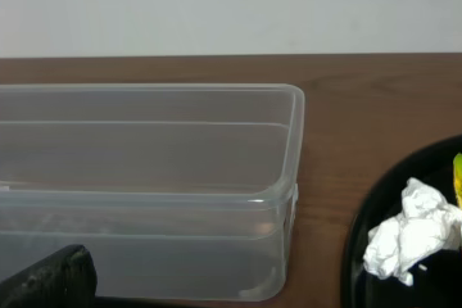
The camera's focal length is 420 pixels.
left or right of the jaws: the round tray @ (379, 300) Right
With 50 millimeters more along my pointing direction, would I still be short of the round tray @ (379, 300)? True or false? True
